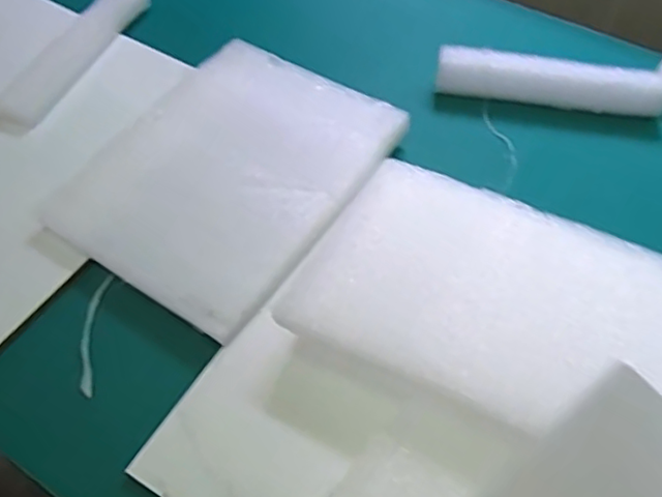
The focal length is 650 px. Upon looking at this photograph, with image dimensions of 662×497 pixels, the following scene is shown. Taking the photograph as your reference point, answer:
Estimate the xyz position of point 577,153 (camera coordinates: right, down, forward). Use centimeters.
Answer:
(20.9, -8.0, 55.5)

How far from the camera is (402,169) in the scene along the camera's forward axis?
0.498m

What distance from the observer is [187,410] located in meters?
0.414

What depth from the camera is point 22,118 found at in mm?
565

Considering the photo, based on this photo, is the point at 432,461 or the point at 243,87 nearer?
the point at 432,461

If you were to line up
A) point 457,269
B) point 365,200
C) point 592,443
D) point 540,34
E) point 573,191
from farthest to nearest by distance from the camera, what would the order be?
point 540,34, point 573,191, point 365,200, point 457,269, point 592,443

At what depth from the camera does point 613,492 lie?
0.841 ft

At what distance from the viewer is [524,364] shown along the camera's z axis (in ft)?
1.196

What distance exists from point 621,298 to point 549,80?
0.227 metres

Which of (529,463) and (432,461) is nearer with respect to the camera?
(529,463)

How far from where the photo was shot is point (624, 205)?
531 mm

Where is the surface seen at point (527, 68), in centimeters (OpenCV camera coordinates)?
(16.7, -15.3, 56.0)

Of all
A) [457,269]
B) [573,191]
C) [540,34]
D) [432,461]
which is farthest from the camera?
[540,34]

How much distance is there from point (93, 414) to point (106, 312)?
2.95 inches

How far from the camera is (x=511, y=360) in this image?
36.6cm

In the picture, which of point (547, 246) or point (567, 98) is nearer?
point (547, 246)

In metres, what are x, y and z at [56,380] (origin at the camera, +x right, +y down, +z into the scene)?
(-0.179, 0.086, 0.426)

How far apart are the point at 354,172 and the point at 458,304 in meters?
0.146

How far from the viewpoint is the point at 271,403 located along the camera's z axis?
1.347 feet

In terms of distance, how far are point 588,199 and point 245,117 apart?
285 mm

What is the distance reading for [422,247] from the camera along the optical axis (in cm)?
43.2

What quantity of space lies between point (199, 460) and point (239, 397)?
0.148 feet

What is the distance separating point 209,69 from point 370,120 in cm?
15.1
